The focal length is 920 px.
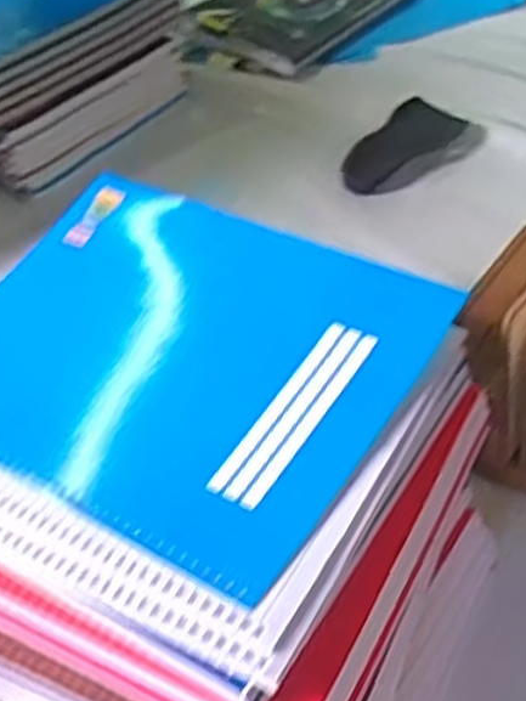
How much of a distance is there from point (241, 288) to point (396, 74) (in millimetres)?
448

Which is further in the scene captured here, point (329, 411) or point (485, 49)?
point (485, 49)

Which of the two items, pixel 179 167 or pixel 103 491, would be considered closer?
pixel 103 491

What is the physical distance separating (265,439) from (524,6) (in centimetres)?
66.7

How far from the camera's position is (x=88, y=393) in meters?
0.45

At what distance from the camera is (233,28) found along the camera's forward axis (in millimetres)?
922

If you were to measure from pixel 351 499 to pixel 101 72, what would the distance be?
53.2cm

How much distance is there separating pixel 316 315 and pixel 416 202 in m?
0.31

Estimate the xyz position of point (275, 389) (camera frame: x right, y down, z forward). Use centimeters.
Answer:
(0.6, 1.9, 45.5)

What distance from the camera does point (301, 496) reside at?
406 mm

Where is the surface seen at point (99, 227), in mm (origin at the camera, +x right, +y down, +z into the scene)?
(-99, -74, 546)

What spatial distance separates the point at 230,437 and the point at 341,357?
0.07 meters

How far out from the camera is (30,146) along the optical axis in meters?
0.78

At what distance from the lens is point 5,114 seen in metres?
0.76

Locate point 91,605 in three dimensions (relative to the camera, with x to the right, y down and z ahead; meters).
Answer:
(-0.073, 0.108, 0.386)

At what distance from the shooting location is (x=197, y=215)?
527mm

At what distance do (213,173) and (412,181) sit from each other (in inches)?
6.61

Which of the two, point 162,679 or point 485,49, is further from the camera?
point 485,49

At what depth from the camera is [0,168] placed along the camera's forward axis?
0.78 metres

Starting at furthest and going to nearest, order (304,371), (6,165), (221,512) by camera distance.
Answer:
(6,165) → (304,371) → (221,512)

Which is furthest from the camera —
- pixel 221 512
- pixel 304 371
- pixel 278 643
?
pixel 304 371

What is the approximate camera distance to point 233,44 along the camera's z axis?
0.91 metres

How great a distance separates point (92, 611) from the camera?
38.5 centimetres
